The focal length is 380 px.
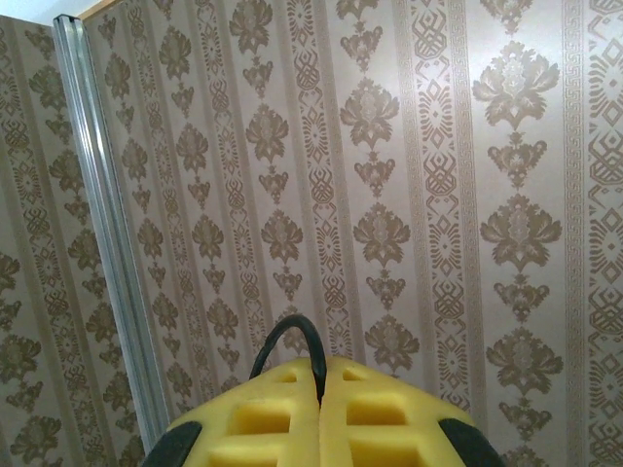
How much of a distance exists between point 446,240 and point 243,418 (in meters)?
0.362

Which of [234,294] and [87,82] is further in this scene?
[87,82]

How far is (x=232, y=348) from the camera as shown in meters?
0.610

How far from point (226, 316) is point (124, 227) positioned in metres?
0.258

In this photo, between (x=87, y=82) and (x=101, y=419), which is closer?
(x=87, y=82)

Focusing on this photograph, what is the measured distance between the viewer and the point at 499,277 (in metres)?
0.378

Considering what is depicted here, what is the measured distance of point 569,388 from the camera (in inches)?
14.41

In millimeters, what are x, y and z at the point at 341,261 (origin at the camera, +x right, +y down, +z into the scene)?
(33, 35, 470)

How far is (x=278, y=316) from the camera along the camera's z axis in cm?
54.3

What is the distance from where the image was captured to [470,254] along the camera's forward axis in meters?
0.388

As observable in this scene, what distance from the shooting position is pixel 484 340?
39.9 cm

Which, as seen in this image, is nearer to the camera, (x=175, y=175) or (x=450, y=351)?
(x=450, y=351)

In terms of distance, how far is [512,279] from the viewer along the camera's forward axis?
1.223 feet

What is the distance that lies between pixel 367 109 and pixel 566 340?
303mm

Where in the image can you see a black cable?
(316,349)

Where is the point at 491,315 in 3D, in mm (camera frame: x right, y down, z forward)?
(183, 85, 391)

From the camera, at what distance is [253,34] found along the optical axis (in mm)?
462

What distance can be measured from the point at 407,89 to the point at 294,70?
14.0cm
